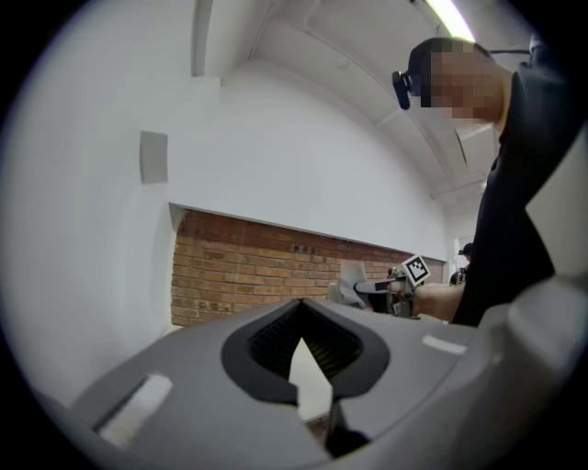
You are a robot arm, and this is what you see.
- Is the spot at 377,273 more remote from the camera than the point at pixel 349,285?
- Yes.
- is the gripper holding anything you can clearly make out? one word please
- no
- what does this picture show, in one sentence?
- it's a wide-angle gripper view of a room with white and brick walls, with a person in dark clothing on the right next to a handheld device with a square marker.
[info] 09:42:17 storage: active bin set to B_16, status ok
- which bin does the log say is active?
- bin B_16
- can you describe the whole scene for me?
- this is a fisheye view from a gripper in a room with white walls and a stretch of exposed brick. on the right, a person in dark clothes with a cap and something strapped to their head is leaning in, and near their hand there's a device with a black and white square marker on it. bright lights run along the ceiling.
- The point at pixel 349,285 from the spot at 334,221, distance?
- 62.2 centimeters.
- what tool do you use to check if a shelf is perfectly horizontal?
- a spirit level
